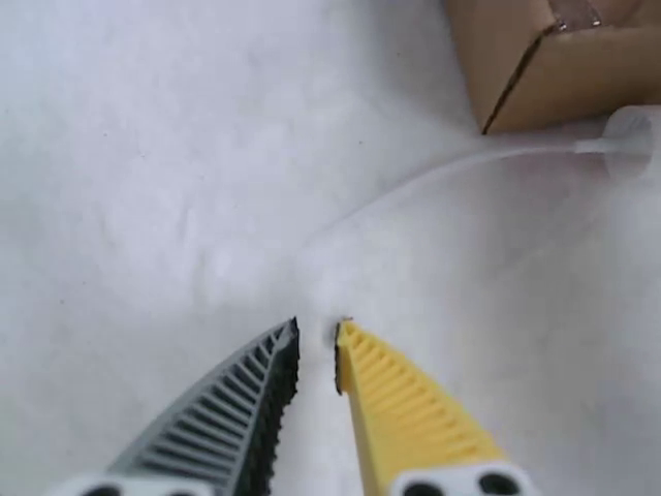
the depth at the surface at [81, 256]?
about 16.8 cm
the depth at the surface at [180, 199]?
about 17.1 cm
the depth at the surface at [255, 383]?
about 10.6 cm
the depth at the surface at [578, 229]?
about 16.5 cm
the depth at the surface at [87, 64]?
about 18.6 cm
